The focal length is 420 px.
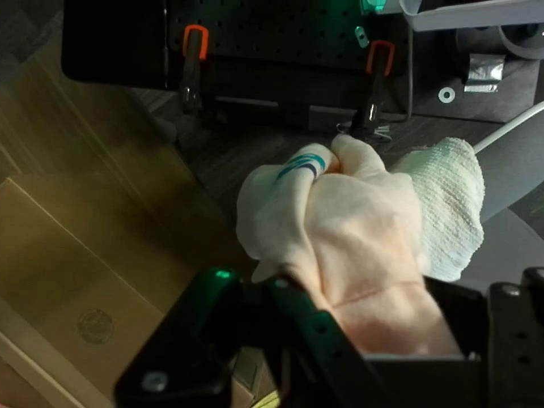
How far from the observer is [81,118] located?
825 millimetres

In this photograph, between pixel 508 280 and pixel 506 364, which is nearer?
pixel 506 364

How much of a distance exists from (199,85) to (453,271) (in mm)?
370

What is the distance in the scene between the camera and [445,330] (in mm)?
96

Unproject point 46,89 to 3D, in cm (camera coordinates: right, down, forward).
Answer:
(-44.5, -22.6, 82.7)

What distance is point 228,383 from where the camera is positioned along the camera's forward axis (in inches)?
3.63

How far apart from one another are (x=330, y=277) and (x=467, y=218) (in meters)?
0.352

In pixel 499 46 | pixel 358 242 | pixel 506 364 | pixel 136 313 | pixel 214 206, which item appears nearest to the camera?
pixel 506 364

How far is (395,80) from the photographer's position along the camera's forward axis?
511 millimetres

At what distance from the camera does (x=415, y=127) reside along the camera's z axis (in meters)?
1.472

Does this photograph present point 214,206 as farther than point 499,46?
Yes

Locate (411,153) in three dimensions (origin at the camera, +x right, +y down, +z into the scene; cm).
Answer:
(16.0, -5.8, 47.9)

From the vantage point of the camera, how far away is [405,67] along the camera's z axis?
502mm

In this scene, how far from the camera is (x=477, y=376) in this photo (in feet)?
0.263

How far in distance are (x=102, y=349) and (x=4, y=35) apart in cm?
154.4

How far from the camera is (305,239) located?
13.3cm

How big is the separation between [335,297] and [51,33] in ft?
5.963
